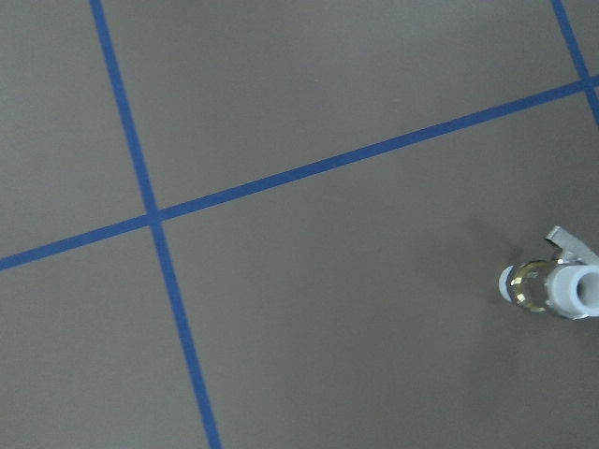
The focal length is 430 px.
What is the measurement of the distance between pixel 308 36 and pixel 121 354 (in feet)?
1.052

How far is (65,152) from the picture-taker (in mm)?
374

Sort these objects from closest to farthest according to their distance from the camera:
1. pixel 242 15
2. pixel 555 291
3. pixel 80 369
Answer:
pixel 555 291, pixel 80 369, pixel 242 15

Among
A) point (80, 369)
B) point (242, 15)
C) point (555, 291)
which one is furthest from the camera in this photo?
point (242, 15)

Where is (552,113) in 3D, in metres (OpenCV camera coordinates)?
(0.228, -0.102, 0.390)

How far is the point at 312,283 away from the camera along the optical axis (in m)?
0.373

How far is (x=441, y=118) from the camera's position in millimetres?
387

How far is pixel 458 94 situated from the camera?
0.389m

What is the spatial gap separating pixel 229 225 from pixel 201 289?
0.194 feet

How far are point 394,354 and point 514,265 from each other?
0.424 feet

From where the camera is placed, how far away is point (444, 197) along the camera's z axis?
1.252 feet

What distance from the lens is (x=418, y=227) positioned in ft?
1.243

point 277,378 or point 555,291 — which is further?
point 277,378

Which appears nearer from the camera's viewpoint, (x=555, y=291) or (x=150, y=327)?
(x=555, y=291)

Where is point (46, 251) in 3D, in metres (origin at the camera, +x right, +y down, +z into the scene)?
(-0.215, 0.021, 0.368)

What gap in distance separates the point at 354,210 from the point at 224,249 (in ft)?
0.385

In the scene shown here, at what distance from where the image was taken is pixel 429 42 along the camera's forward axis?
0.392m

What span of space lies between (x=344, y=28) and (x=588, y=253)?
0.272 meters

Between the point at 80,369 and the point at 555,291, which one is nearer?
the point at 555,291

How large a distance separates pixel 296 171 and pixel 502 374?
249 millimetres

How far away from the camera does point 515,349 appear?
1.226ft

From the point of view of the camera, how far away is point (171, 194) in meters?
0.375

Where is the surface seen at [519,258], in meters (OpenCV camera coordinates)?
(0.193, 0.028, 0.380)
